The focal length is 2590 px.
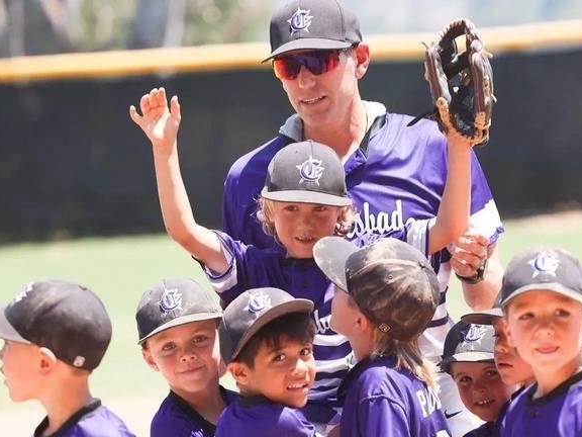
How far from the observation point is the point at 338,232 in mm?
7949

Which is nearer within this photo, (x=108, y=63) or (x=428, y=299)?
(x=428, y=299)

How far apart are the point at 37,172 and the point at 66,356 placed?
2209 centimetres

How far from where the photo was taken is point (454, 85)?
7.86 m

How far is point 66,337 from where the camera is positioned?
6976 millimetres

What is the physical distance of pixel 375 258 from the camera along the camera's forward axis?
7.11 meters

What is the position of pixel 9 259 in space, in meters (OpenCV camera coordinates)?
(-2.89, 0.42, 26.66)

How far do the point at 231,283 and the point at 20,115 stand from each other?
2134 cm

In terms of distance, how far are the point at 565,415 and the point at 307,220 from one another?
1.60m

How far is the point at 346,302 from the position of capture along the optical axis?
7.21 meters

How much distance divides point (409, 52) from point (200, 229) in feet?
65.4

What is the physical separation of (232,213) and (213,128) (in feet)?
66.5

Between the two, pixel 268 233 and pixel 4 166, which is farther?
pixel 4 166

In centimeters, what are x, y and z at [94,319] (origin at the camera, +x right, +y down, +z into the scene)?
(-53, 27, 705)

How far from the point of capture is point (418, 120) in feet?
27.2

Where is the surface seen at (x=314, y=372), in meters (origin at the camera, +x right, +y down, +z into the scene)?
(0.07, 0.44, 7.32)

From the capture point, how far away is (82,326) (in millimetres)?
7003

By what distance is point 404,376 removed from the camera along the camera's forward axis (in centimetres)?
695

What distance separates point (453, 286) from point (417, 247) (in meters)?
13.7

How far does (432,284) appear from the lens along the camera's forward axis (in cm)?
720
